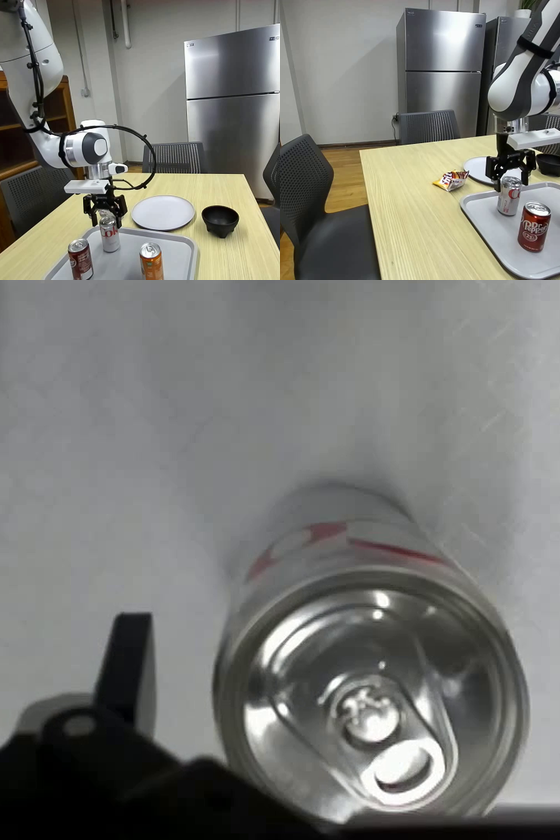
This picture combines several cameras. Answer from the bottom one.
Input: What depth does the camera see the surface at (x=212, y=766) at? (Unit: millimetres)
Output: Around 97 millimetres.
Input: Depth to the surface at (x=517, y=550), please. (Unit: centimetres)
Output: That's 24.4 centimetres.
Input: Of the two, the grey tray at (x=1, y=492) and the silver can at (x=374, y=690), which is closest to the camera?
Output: Going with the silver can.
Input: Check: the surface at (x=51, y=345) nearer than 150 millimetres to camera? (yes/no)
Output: no
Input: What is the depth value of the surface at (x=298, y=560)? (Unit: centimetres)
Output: Depth: 15.5 centimetres.
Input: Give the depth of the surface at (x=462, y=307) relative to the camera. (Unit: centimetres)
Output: It's about 22.7 centimetres away.
